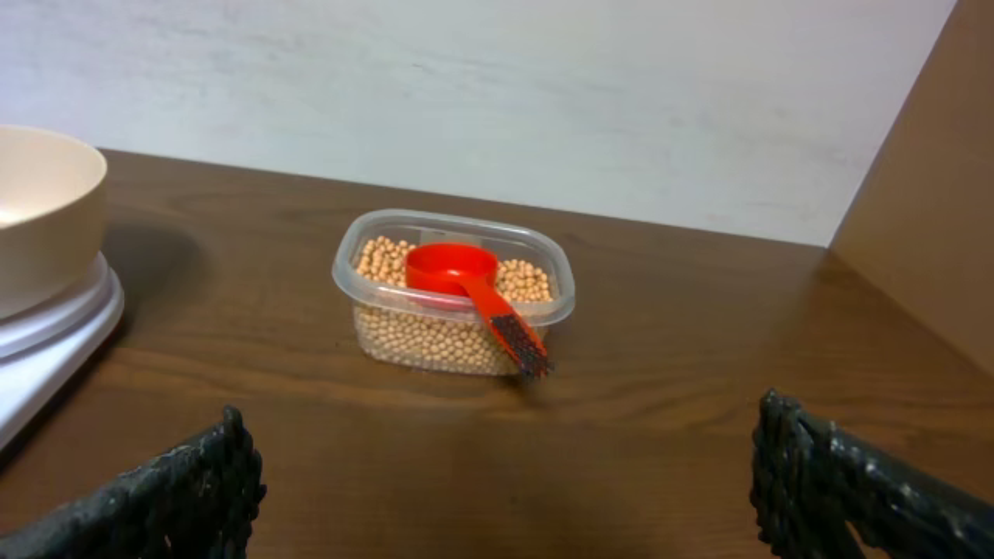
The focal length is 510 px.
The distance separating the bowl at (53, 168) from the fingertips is 0.38m.
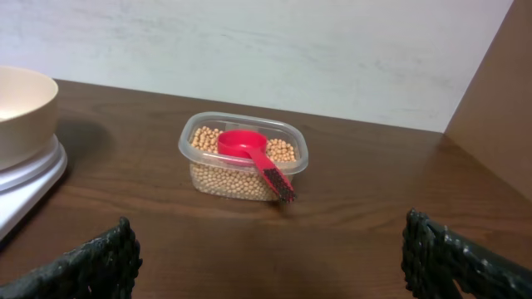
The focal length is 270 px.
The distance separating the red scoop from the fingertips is 0.26m.
